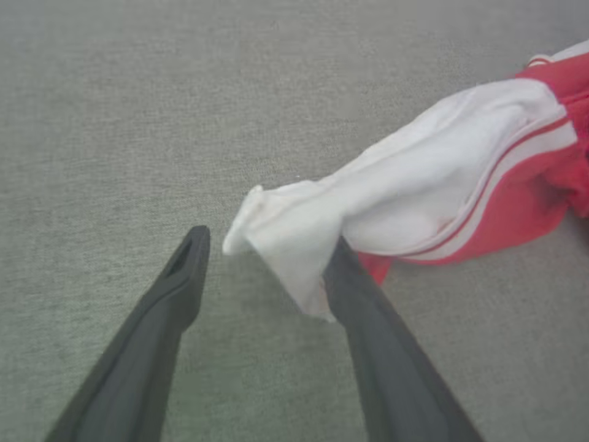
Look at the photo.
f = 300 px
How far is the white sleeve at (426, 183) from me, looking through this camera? 11.1cm.
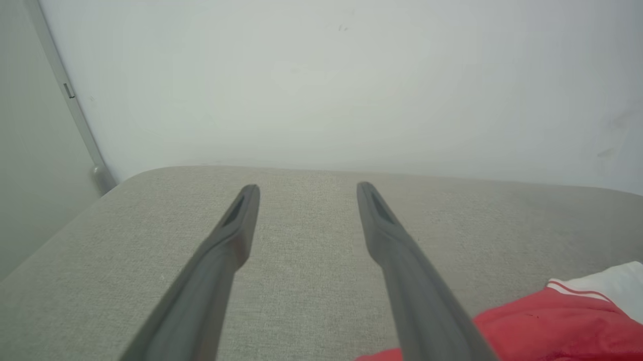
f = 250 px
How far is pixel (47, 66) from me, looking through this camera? 52.1cm.
